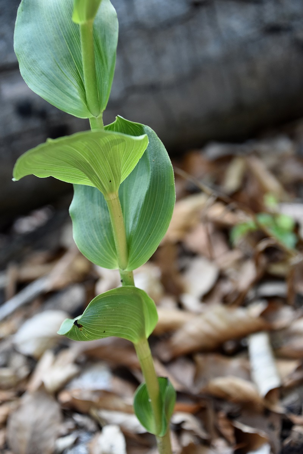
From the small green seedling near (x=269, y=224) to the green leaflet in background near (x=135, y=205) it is 0.202 m.
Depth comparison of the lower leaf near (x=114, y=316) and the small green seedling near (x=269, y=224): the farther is the small green seedling.
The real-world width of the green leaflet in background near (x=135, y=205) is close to 0.050 m.
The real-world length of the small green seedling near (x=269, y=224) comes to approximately 0.046 m.
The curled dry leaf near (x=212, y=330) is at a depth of 0.422 m.
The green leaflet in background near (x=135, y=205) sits 0.309 m from the camera.
